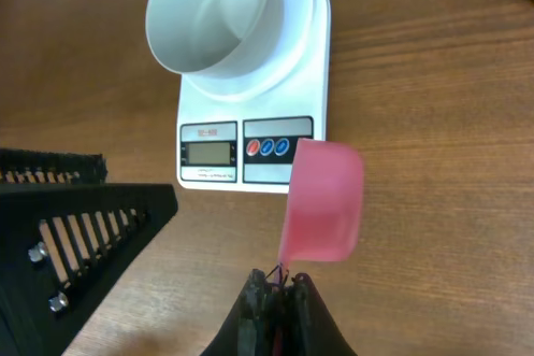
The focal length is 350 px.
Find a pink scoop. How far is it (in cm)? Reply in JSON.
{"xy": [326, 184], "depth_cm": 10.5}
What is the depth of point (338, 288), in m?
0.275
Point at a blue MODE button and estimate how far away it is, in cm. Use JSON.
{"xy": [283, 144], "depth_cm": 29.3}
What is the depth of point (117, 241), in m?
0.147
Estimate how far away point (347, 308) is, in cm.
27.0
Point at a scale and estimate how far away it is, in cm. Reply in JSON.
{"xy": [247, 115], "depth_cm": 30.9}
